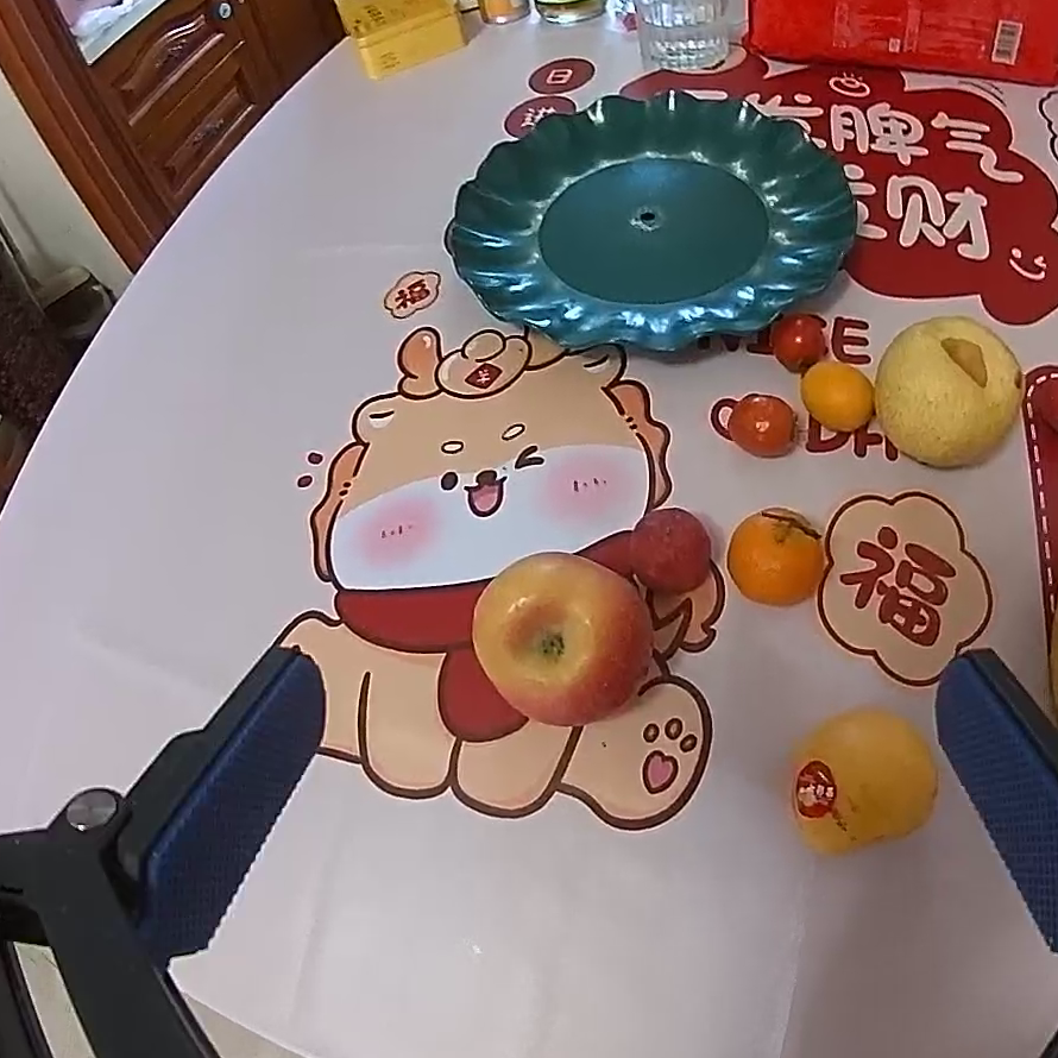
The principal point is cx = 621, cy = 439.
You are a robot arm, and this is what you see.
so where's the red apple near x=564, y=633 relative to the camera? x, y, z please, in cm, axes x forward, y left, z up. (25.3, 2.1, -6.5)
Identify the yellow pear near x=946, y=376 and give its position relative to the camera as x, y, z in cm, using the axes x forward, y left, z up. (28.5, -13.6, 3.1)
